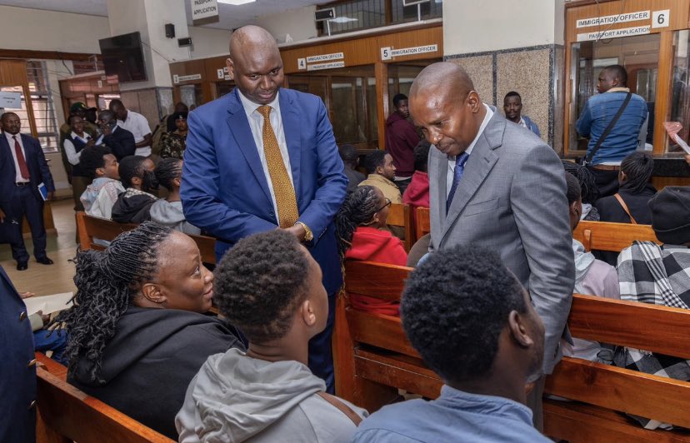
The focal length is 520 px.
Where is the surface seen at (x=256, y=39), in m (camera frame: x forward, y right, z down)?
(2.00, -0.34, -0.71)

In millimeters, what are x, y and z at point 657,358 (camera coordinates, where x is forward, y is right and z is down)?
(1783, 1078, 474)

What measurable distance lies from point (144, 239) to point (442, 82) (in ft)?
3.60

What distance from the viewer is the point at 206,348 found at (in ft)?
4.80

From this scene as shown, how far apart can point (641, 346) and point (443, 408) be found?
1092 millimetres

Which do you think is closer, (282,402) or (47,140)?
(282,402)

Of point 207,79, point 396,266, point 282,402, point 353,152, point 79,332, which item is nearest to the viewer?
point 282,402

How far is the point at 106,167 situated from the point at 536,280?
483cm

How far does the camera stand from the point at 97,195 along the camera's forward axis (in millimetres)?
4934

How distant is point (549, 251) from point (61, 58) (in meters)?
13.9

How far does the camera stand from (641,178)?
127 inches

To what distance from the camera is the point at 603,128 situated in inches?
196

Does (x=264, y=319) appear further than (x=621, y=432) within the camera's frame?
No

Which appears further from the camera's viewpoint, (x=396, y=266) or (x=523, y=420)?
(x=396, y=266)

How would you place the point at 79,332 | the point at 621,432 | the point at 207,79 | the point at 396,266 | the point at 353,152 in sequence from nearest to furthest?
1. the point at 79,332
2. the point at 621,432
3. the point at 396,266
4. the point at 353,152
5. the point at 207,79

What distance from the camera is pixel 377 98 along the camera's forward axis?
727cm

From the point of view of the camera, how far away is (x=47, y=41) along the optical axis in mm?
12188

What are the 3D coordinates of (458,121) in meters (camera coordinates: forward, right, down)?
(1.60, 0.35, -0.31)

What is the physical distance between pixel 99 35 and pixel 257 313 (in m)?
14.3

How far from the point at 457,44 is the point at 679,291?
4722mm

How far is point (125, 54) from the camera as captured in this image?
29.5 ft

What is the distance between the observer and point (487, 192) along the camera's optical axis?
61.0 inches

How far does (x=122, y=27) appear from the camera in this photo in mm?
9102
